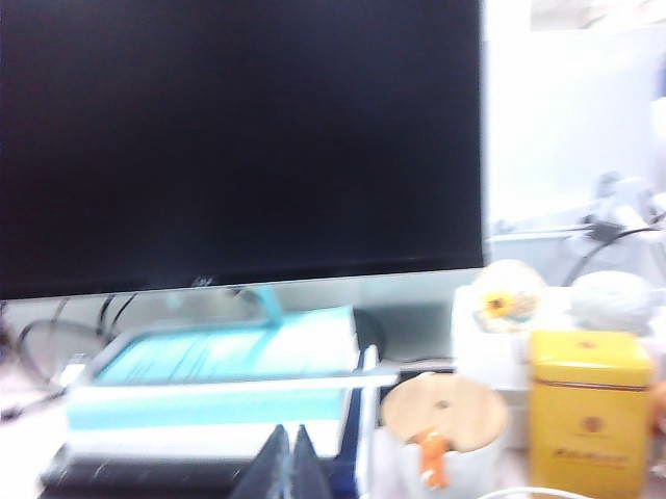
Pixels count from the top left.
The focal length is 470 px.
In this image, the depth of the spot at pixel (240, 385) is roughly 0.43 metres.
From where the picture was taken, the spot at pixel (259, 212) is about 0.44 metres away.
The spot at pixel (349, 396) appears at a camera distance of 0.47 metres.
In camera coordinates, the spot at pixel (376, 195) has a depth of 0.43 metres.
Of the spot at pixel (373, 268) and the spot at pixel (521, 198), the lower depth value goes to the spot at pixel (373, 268).
